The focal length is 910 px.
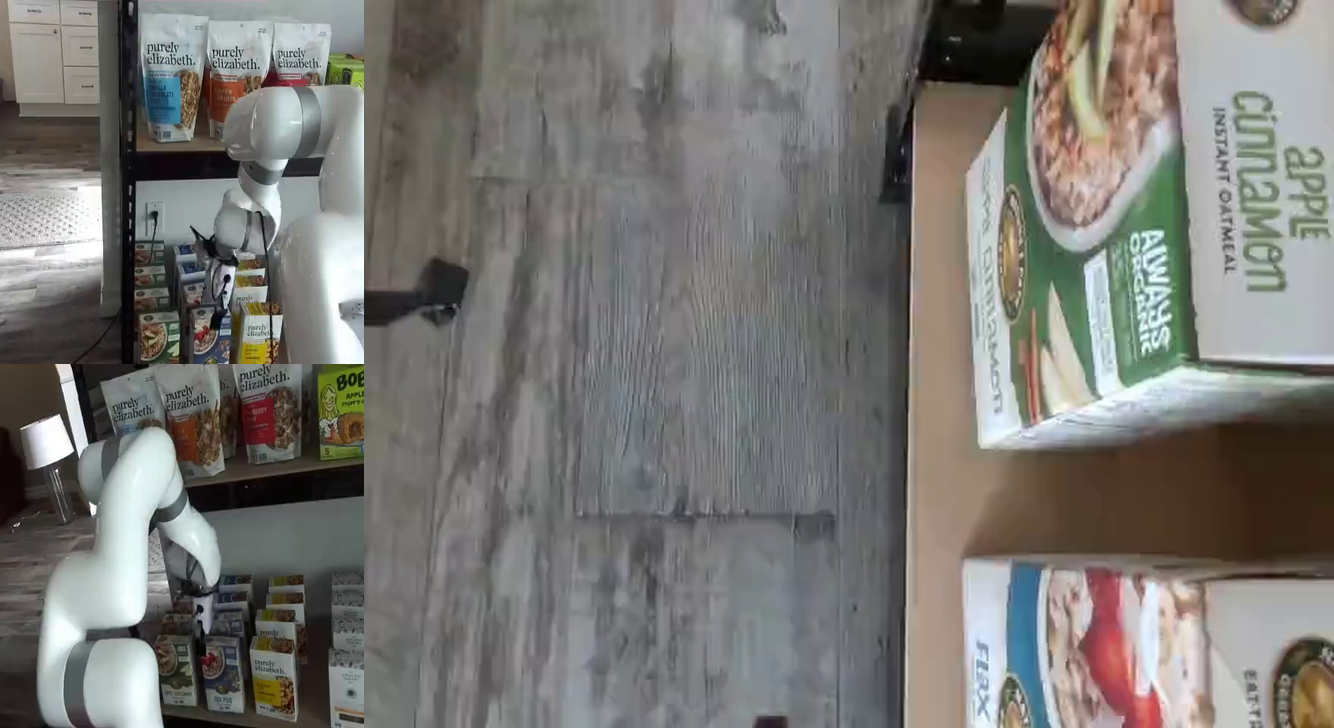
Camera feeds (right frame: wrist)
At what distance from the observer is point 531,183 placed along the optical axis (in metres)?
0.493

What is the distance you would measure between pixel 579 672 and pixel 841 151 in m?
0.304

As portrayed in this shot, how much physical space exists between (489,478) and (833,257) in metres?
0.211

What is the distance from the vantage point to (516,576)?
45.7 cm

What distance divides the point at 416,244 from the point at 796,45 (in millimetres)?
233

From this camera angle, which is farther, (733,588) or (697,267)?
(697,267)

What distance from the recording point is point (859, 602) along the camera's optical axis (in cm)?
46.2

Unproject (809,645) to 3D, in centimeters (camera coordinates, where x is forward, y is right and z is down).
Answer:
(45.7, -2.7, 13.2)

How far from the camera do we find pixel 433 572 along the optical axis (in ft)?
1.497

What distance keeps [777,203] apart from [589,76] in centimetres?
12.6

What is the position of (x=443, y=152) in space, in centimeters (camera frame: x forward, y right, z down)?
(49.3, -22.4, -12.2)

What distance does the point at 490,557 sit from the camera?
45.8 centimetres

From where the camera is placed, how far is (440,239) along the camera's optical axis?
1.589 ft

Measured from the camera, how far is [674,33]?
0.516 meters

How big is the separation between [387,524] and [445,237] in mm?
151

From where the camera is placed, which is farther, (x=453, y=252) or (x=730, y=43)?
(x=730, y=43)

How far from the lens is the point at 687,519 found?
465 millimetres

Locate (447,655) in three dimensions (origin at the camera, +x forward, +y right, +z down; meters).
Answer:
(0.451, -0.203, 0.135)

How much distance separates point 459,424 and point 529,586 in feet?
0.297

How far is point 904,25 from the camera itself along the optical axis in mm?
527
